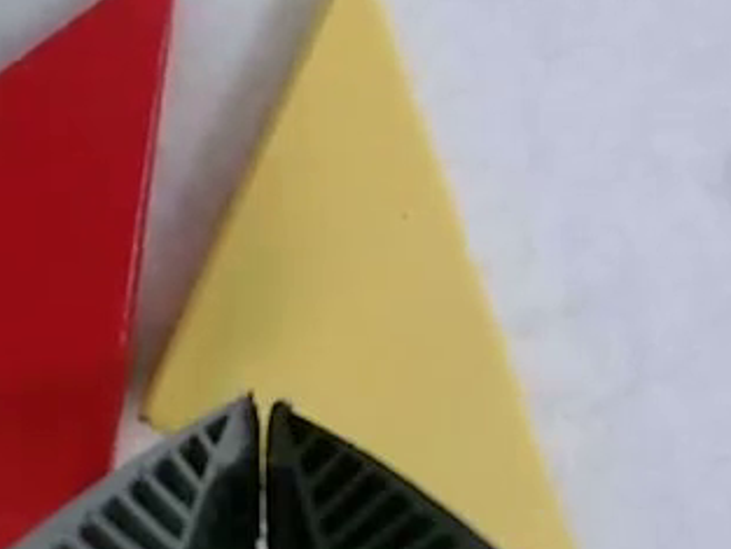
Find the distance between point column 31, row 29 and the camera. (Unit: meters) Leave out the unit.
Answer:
0.129
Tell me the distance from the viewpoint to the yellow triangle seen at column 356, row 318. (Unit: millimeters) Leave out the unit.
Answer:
132
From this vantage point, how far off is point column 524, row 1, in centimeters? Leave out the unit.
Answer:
13.8
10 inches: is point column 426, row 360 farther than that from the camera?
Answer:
No
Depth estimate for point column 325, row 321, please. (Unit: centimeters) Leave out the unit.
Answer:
13.1
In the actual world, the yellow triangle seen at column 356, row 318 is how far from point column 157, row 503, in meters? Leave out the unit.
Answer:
0.039
